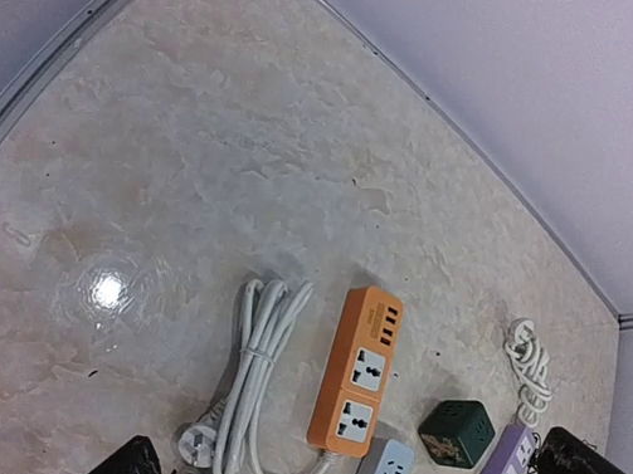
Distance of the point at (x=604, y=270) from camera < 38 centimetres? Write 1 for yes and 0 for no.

0

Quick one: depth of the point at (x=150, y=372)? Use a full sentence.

From the viewpoint of this photo, the point at (x=150, y=372) is 31.3 centimetres away.

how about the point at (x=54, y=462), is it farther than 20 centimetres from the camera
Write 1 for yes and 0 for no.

1

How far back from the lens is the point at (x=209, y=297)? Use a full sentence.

The photo places the point at (x=209, y=297) at a depth of 35.5 centimetres.

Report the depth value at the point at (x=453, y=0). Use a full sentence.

Looking through the camera, the point at (x=453, y=0) is about 47.3 centimetres away.

